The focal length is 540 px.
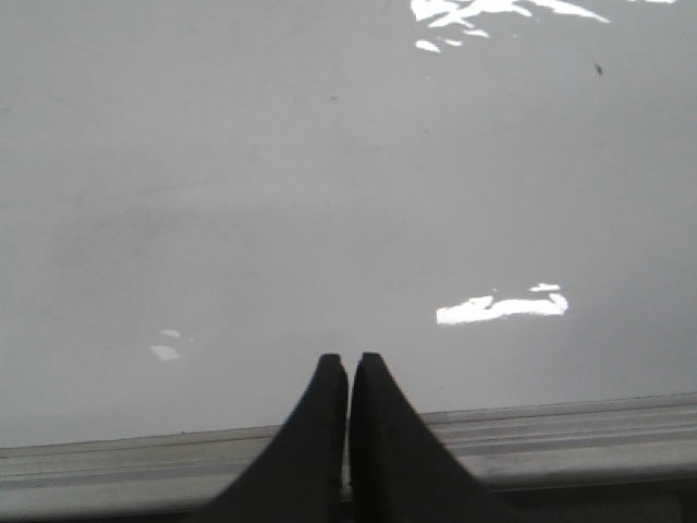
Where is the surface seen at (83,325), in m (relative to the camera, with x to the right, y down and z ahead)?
(-0.080, 0.026, 0.162)

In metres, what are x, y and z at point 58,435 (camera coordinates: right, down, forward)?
(-0.086, 0.058, 0.160)

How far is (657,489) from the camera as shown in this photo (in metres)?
0.140

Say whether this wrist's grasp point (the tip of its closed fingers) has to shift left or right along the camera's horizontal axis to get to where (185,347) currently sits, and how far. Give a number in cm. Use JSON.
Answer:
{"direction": "left", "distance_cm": 4.8}

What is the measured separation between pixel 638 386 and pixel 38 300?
173 mm

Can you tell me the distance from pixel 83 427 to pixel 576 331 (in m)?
0.144

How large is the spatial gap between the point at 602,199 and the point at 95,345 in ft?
0.503

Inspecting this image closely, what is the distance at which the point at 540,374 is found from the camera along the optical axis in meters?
0.146

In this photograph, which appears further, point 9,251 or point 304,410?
point 9,251

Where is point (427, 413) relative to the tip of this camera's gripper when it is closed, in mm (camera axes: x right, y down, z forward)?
(22, 15, 33)

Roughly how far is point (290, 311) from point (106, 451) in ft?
0.216

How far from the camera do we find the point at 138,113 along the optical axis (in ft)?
0.540

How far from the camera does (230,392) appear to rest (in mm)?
155

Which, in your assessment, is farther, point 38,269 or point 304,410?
point 38,269

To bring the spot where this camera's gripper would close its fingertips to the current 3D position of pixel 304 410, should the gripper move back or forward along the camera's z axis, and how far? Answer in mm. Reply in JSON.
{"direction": "back", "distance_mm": 28}

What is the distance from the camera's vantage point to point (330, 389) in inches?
3.72

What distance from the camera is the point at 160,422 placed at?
15.7 cm

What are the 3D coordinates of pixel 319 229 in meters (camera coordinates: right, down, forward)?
(-0.009, -0.003, 0.159)

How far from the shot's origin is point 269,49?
162 mm

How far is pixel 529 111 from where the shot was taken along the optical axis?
0.158 metres

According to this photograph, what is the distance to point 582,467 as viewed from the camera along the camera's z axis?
143 millimetres

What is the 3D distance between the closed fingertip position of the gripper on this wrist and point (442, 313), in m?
0.046

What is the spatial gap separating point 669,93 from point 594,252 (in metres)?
0.051

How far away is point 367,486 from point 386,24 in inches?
5.10
